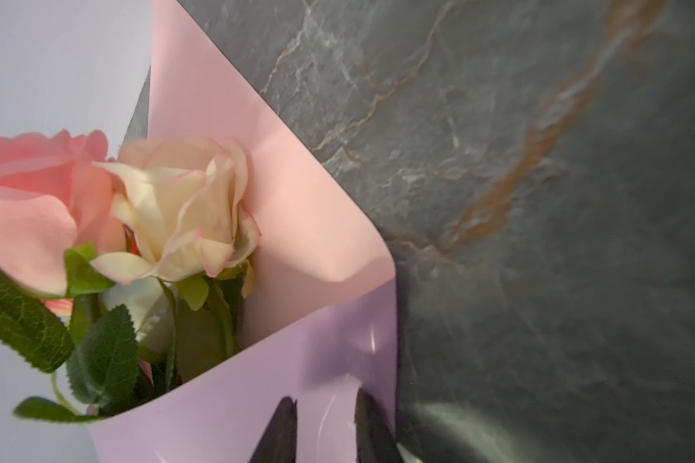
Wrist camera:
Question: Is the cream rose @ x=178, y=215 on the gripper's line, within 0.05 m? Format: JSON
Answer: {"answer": false}

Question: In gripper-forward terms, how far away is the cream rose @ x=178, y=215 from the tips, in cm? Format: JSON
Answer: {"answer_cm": 3.8}

